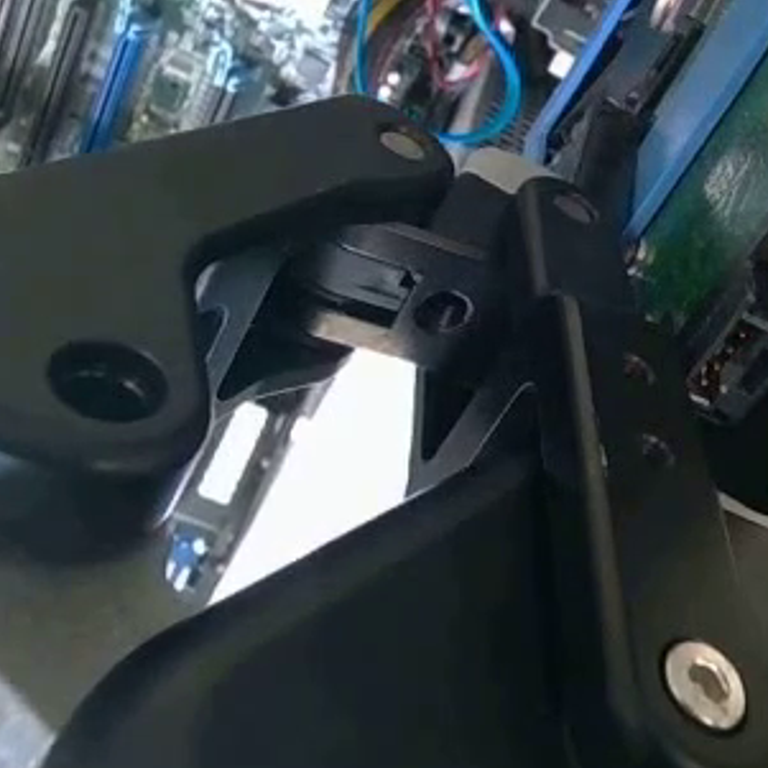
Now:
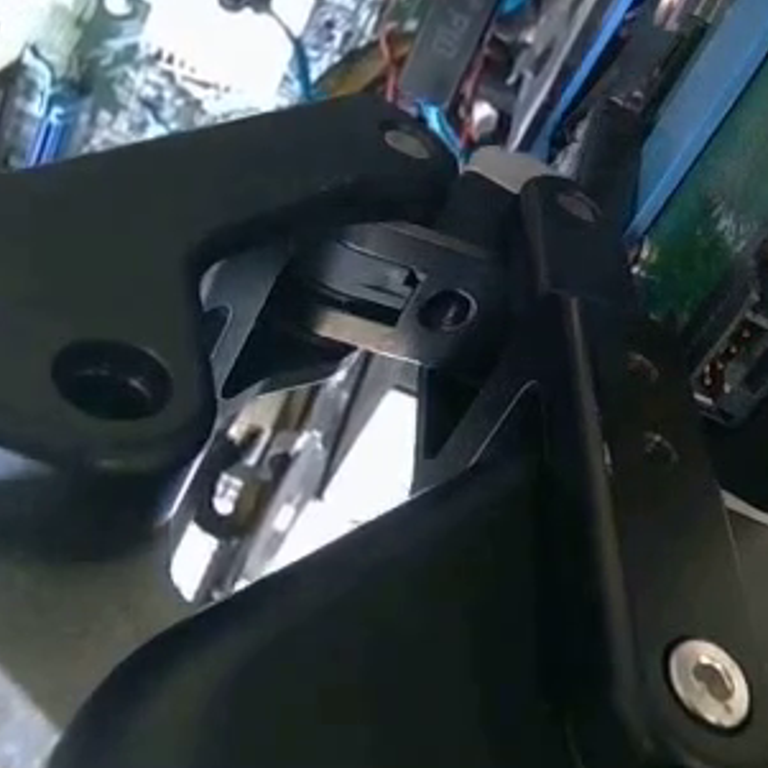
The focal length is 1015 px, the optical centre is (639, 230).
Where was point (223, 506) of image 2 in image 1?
hidden
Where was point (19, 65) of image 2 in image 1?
out of view
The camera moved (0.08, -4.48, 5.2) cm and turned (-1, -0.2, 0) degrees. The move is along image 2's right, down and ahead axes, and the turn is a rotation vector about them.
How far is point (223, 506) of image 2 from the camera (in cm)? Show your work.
In image 1: hidden, so can't triangulate
Depth by eye ≈ 38.5 cm
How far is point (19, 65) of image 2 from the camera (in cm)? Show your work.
In image 1: out of view, so can't triangulate
Depth by eye ≈ 34.0 cm
